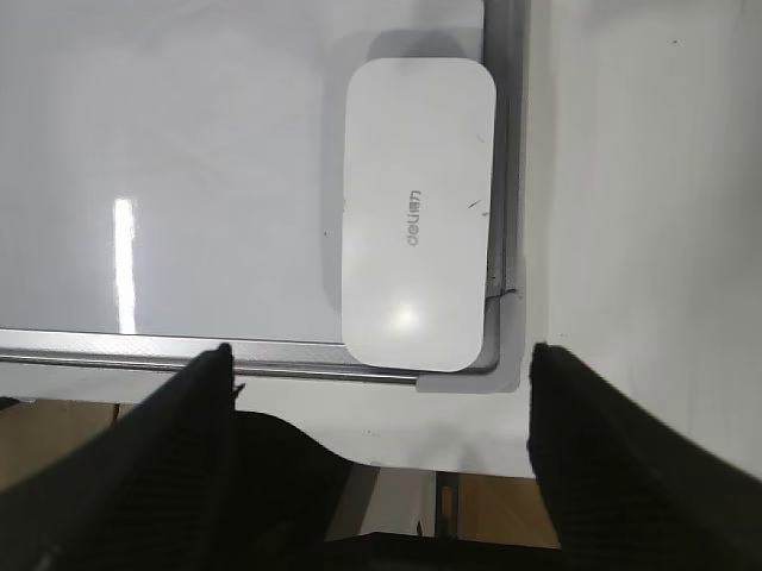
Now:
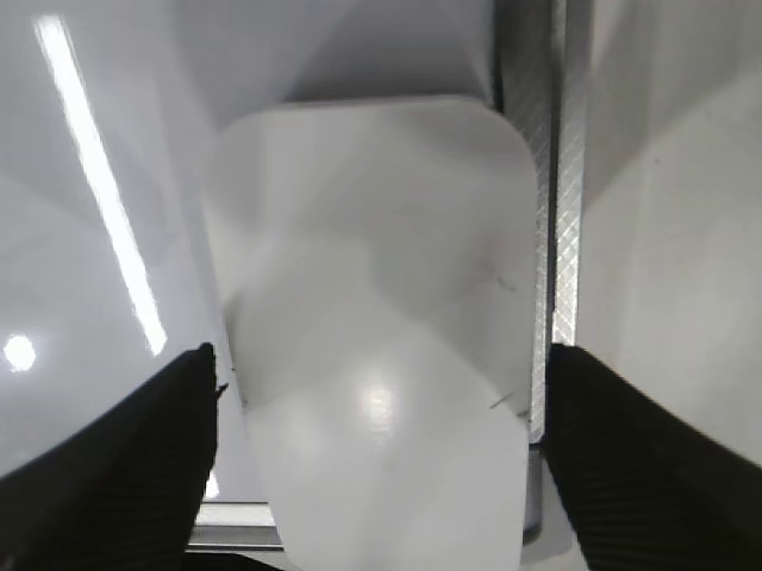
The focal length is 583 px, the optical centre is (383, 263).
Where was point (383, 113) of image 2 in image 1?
[432, 65]
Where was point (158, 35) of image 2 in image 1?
[322, 53]
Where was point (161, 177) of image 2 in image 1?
[302, 127]
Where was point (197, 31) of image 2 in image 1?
[342, 53]
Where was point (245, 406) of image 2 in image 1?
[339, 209]
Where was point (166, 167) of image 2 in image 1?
[307, 121]
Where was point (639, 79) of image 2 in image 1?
[553, 93]
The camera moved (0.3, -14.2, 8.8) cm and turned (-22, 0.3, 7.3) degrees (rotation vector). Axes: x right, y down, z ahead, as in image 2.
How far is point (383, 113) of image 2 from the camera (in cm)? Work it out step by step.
Match in image 1: (432, 65)
Lens distortion: small
Corrected for the turn = (432, 65) rotated by (22, -0.3, -7.3) degrees = (392, -245)
Disparity in y = -245 - 113 = -358 px
Pixels from centre = -245 - 263 = -508 px
Depth = (focal length · move down - pixels from centre · move ahead) / disparity = (583 · (-14.2) - (-508) · 8.8) / (-358) = (-8278.6 - (-4470.4)) / (-358) = -3808.2 / (-358) = 10.6 cm
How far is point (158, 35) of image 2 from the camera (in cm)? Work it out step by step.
Match in image 1: (322, 53)
Lens distortion: small
Corrected for the turn = (322, 53) rotated by (22, -0.3, -7.3) degrees = (253, -244)
Disparity in y = -244 - 35 = -279 px
Pixels from centre = -244 - 263 = -507 px
Depth = (focal length · move down - pixels from centre · move ahead) / disparity = (583 · (-14.2) - (-507) · 8.8) / (-279) = (-8278.6 - (-4461.6)) / (-279) = -3817 / (-279) = 13.7 cm
